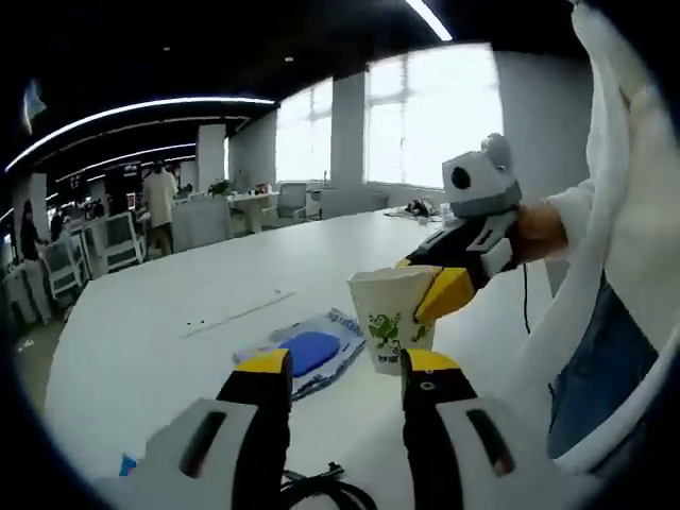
distance from pixel x=180, y=115 to pixel x=174, y=191? Measure in centimeters. No need to be exact. Number only.
326
Let me know the depth of the white power strip at x=236, y=313. Measure in centimeters. No need to be exact. Number only.
42
Let me know how far beyond the blue-and-white flat packet at x=308, y=351 pixel x=259, y=154 sits along the viewing direction. Measure in centimeters. No need to be exact. Number only.
447
Need the closer of pixel x=308, y=199 and pixel x=414, y=81 to the camera.
pixel x=414, y=81
How far into the scene is pixel x=180, y=115, counting from the camera? Measure in centimeters. No need to be exact. Number only.
326
closest to cam between pixel x=330, y=75 and pixel x=174, y=191?
pixel x=174, y=191
The white power strip at x=236, y=313 from pixel x=330, y=75, distance? Measure in centimeters. No need to be exact. Number only.
385
